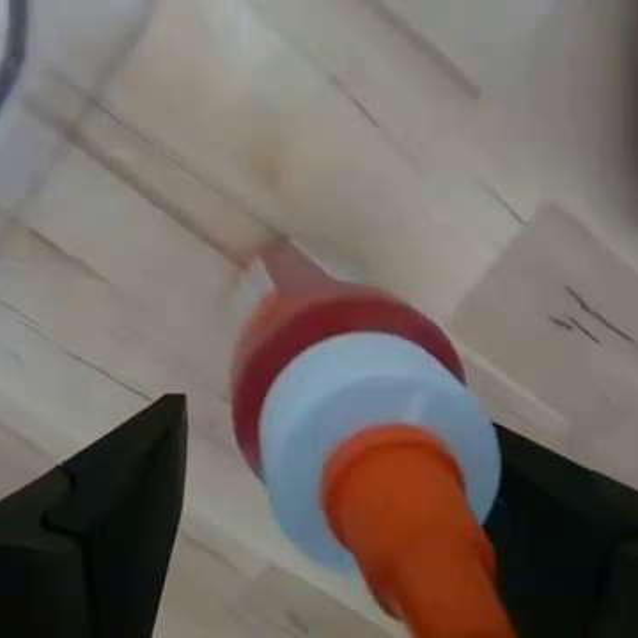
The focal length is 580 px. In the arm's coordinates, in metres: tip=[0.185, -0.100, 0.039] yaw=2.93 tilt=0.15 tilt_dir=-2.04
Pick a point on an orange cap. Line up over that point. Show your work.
Orange cap: at (408, 505)
Spot straight below the gripper: (308, 420)
Gap right in the image ≈ 0.004 m
Gap up in the image ≈ 0.012 m (measured parallel to the ground, though from here the point appears below the landing spot)
Image right, in the arm's axes = (cos(yaw), sin(yaw)) = (cos(2.93), sin(2.93)) = (-0.978, 0.210)
Image up, in the arm's axes = (-sin(yaw), cos(yaw)) = (-0.210, -0.978)
Move = gap right * image right + gap up * image up = 0.004 * (-0.978, 0.210) + 0.012 * (-0.210, -0.978) = (-0.006, -0.011) m
Goal = tip + move = (0.185, -0.100) + (-0.006, -0.011) = (0.179, -0.111) m
Length of the move = sqrt((-0.006)^2 + (-0.011)^2) = 0.013 m
Lined up to begin with (within 0.02 m)? 0.013 < 0.02, so yes
